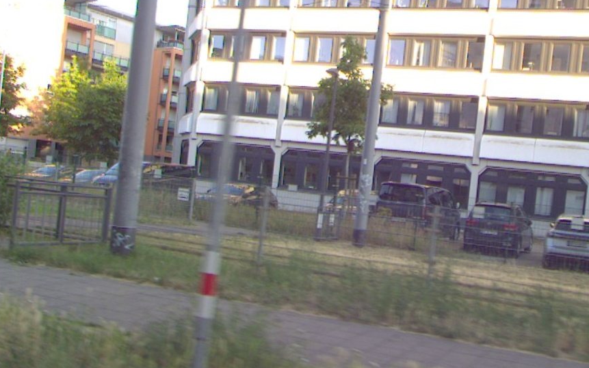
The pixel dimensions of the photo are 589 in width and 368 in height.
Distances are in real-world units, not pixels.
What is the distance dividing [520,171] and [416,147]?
5.70m

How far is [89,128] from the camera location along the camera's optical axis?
49831 mm

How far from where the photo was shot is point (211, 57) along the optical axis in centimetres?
4383

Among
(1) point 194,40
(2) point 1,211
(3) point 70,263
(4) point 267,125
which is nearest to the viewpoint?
(3) point 70,263

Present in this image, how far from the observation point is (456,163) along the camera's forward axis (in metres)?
35.7

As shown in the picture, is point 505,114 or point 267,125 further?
point 267,125

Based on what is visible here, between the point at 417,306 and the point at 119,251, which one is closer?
the point at 417,306

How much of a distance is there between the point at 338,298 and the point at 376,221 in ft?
43.3

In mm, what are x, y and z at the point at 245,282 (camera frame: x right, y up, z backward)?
(-619, -1242, -8933)

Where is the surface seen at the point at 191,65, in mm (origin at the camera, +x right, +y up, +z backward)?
(-6920, 7847, -47847)

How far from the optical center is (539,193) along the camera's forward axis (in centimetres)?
3404

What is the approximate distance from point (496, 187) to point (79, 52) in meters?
49.2

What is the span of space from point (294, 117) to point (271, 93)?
7.08 ft

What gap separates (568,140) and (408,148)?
848 cm

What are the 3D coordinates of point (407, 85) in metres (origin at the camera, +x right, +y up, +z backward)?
(6.29, 5.20, -36.96)

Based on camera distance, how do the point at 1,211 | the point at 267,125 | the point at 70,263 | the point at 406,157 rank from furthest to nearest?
1. the point at 267,125
2. the point at 406,157
3. the point at 1,211
4. the point at 70,263

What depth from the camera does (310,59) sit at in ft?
132

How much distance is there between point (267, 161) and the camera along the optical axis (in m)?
41.3

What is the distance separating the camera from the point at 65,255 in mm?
9325

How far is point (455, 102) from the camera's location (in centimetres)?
3609

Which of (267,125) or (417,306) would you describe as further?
(267,125)

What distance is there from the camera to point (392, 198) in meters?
23.5

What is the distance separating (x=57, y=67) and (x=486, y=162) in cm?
4823
